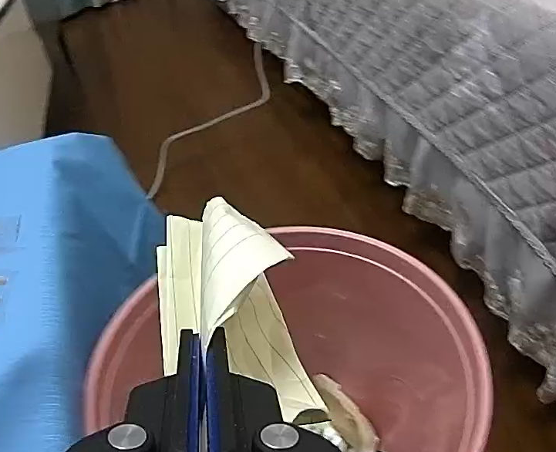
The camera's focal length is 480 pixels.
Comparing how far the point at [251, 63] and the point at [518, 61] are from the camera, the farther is the point at [251, 63].
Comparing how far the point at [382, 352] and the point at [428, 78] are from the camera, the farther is the point at [428, 78].
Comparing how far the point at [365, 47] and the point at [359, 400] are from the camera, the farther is the point at [365, 47].
